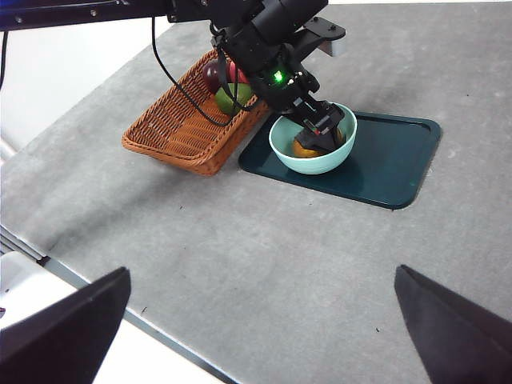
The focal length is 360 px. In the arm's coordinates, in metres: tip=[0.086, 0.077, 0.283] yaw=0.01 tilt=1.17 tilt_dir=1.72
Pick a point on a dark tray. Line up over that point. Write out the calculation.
Dark tray: at (381, 174)
Going straight down, the gripper lands: below the picture
Gap right in the picture ~ 0.084 m
Gap up in the picture ~ 0.288 m
Picture right, in the arm's axes = (cos(yaw), sin(yaw)) = (cos(0.01), sin(0.01)) = (1.000, 0.010)
Picture up, in the arm's axes = (-sin(yaw), cos(yaw)) = (-0.010, 1.000)
Move = gap right * picture right + gap up * picture up = 0.084 * (1.000, 0.010) + 0.288 * (-0.010, 1.000) = (0.081, 0.289) m
New position = tip + move = (0.086, 0.077) + (0.081, 0.289) = (0.167, 0.366) m
Distance to move = sqrt(0.081**2 + 0.289**2) = 0.300 m
Lined up before moving (within 0.02 m)? 0.300 >= 0.02, so no
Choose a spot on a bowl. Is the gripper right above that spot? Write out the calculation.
Bowl: at (285, 130)
Going straight down, the gripper lands: below the picture
Gap right in the picture ~ -0.030 m
Gap up in the picture ~ 0.366 m
Picture right, in the arm's axes = (cos(yaw), sin(yaw)) = (cos(0.01), sin(0.01)) = (1.000, 0.010)
Picture up, in the arm's axes = (-sin(yaw), cos(yaw)) = (-0.010, 1.000)
Move = gap right * picture right + gap up * picture up = -0.030 * (1.000, 0.010) + 0.366 * (-0.010, 1.000) = (-0.034, 0.366) m
New position = tip + move = (0.086, 0.077) + (-0.034, 0.366) = (0.052, 0.443) m
Distance to move = sqrt((-0.034)**2 + 0.366**2) = 0.368 m
Lined up (within 0.02 m)? 0.368 >= 0.02, so no
